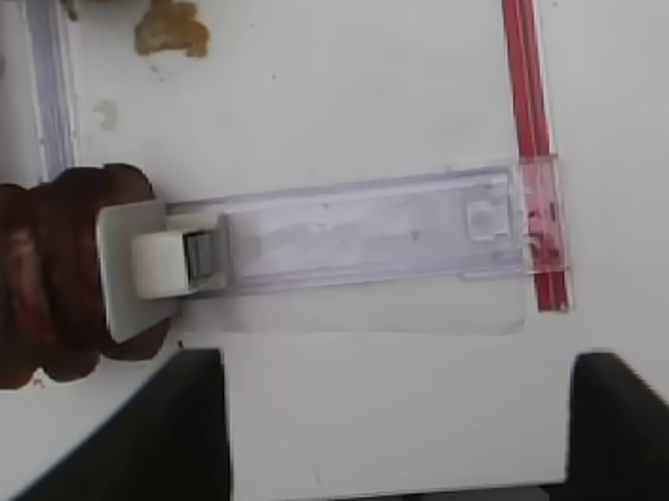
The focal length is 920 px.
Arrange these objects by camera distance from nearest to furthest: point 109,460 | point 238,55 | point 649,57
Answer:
point 109,460 → point 649,57 → point 238,55

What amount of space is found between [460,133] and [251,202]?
76mm

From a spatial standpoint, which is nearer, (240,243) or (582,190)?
(582,190)

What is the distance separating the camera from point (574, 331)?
307 mm

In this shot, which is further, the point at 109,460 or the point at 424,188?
the point at 424,188

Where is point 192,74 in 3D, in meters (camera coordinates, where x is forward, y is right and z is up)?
(0.321, -0.049, 0.061)

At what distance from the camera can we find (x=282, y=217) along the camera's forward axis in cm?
32.0

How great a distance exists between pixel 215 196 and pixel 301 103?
1.73 inches

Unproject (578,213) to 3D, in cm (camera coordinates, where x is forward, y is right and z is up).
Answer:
(30.2, 8.1, 1.2)

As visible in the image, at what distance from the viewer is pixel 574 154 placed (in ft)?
0.986

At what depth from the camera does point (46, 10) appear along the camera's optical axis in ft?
1.078

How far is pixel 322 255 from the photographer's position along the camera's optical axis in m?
0.319

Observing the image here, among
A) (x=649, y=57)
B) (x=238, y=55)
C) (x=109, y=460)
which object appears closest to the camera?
(x=109, y=460)

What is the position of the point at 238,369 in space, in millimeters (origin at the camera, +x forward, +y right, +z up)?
(330, -33, -41)

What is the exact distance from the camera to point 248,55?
1.039 ft

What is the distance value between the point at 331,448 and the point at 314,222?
7.8cm

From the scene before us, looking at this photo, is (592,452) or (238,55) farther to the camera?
(238,55)

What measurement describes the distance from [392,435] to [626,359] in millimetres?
83

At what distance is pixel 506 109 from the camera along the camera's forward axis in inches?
11.92

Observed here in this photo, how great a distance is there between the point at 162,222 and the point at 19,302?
54mm

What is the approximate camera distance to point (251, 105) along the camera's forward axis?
31.8 centimetres

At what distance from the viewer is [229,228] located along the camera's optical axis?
1.062 ft

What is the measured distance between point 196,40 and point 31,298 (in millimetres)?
104
